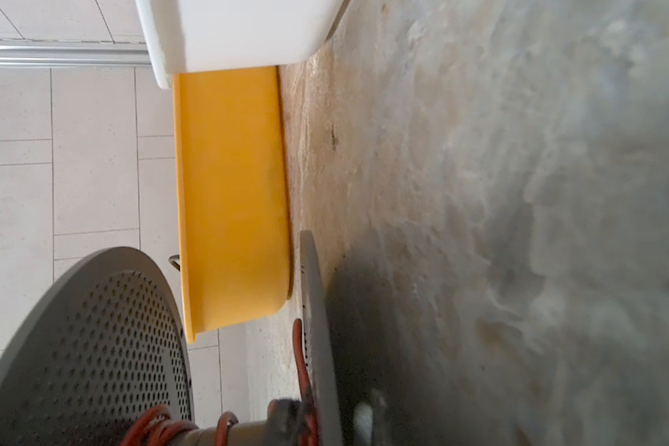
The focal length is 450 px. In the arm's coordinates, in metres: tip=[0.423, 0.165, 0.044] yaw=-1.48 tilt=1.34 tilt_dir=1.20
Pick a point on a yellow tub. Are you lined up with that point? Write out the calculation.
Yellow tub: at (231, 167)
Going straight down, the gripper lands at: (329, 425)
Error right in the image ≈ -0.189 m
Error up in the image ≈ 0.046 m
Image right, in the arm's axes = (cos(yaw), sin(yaw)) = (cos(-1.48), sin(-1.48)) = (0.091, -0.996)
Image up, in the arm's axes = (-sin(yaw), cos(yaw)) = (0.996, 0.091)
Move = error right · image right + error up · image up = -0.189 · (0.091, -0.996) + 0.046 · (0.996, 0.091) = (0.029, 0.192) m
Goal = tip + move = (0.423, 0.165) + (0.029, 0.192) = (0.452, 0.357) m
Length of the move = √(0.029² + 0.192²) = 0.194 m
Lined up (within 0.02 m)? 0.194 ≥ 0.02, so no
